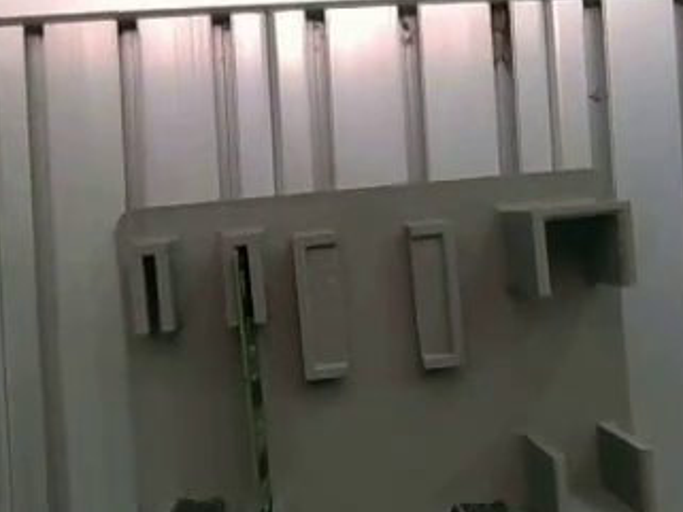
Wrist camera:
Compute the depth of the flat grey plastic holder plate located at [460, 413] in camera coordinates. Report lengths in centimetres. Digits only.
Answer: 35.8
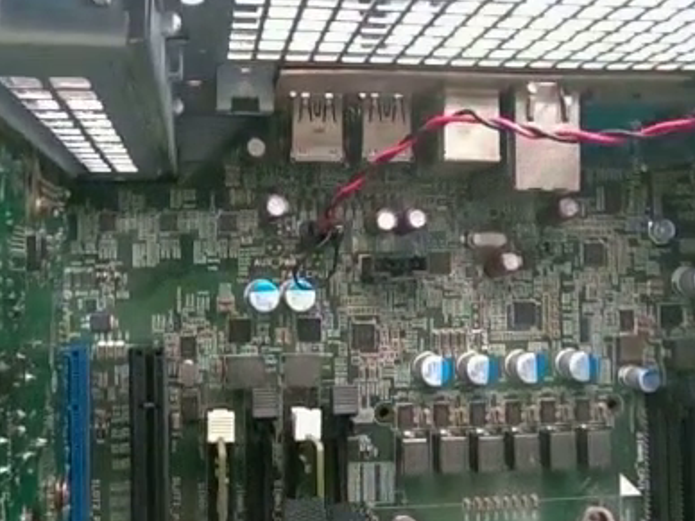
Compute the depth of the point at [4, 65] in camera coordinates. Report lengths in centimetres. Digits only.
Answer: 8.3
